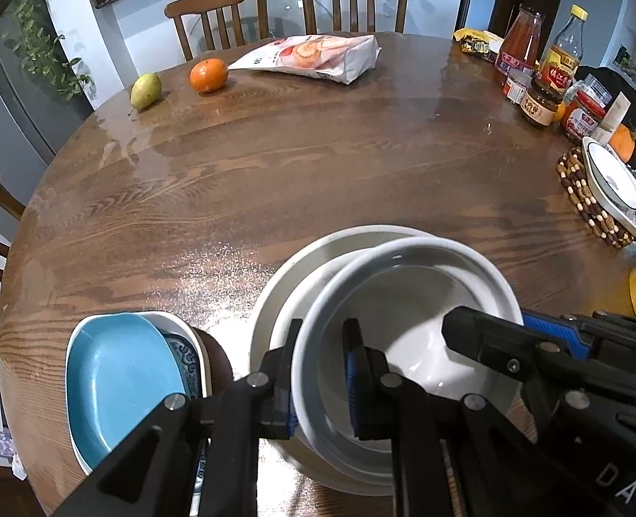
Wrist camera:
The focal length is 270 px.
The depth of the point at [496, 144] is 0.27 metres.
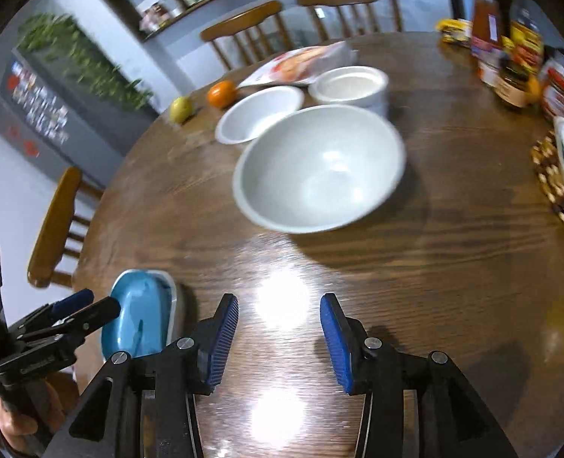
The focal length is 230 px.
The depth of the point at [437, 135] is 0.21 metres.
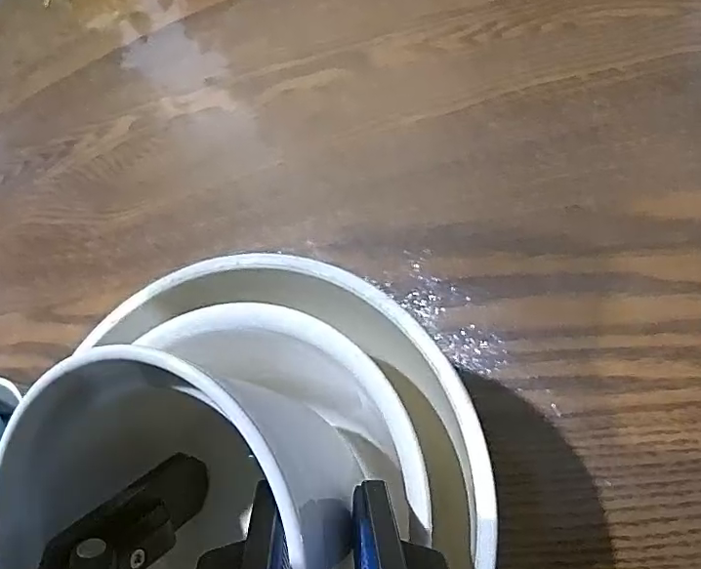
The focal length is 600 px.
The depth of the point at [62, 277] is 0.28 metres.
